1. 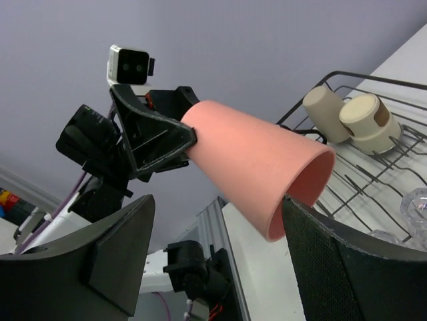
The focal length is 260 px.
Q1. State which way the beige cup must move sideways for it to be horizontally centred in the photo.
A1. left

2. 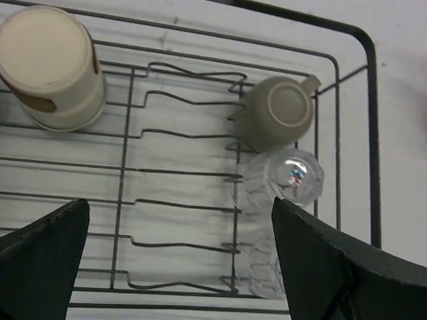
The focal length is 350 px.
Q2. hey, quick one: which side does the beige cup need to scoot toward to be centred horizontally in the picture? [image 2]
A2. right

